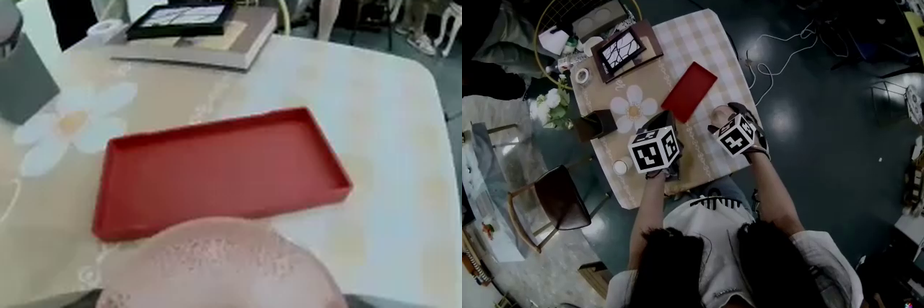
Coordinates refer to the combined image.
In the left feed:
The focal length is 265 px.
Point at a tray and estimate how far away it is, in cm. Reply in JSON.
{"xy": [219, 171], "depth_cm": 22.2}
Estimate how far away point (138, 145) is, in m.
0.249
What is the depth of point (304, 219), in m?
0.190
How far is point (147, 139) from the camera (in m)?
0.248
